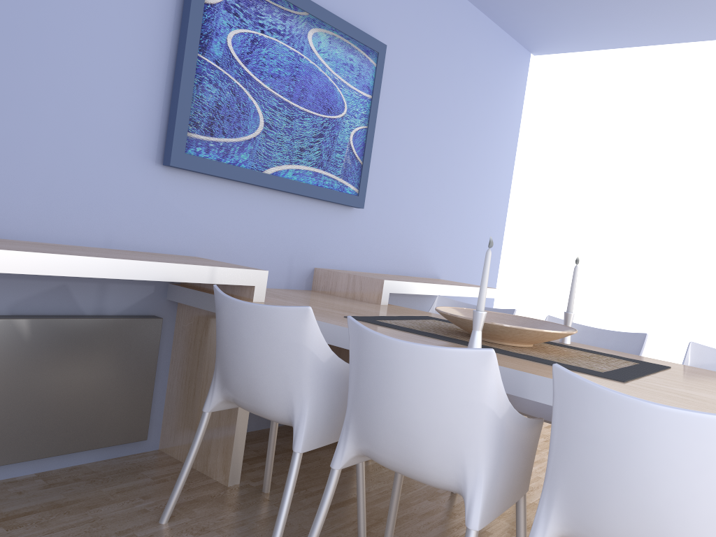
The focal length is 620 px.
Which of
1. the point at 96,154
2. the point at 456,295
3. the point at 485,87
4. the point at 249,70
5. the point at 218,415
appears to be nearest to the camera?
the point at 96,154

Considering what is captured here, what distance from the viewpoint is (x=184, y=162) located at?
8.17ft

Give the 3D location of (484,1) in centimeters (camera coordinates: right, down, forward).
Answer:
(84, -176, 408)

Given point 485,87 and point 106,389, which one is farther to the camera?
point 485,87

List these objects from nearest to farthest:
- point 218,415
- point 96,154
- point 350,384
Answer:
point 350,384 → point 96,154 → point 218,415

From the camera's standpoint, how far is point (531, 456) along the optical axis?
1659 mm

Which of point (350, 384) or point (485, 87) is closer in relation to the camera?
point (350, 384)

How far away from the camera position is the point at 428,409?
4.85 ft

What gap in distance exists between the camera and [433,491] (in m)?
2.62

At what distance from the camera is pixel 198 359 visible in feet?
8.30

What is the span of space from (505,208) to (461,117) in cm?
100

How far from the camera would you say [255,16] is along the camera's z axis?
267cm

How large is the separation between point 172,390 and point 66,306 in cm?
59

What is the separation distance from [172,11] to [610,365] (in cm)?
208

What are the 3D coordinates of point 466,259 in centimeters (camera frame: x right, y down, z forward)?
(79, -7, 454)

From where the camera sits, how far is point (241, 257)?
288 cm

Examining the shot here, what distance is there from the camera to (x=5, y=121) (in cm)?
203

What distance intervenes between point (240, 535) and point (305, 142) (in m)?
1.78

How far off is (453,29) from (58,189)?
2.78 meters

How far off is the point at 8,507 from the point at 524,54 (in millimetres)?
4455

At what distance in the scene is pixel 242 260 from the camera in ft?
9.48

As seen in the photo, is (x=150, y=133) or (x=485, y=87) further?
(x=485, y=87)

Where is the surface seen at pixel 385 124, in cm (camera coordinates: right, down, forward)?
(16, -83, 359)
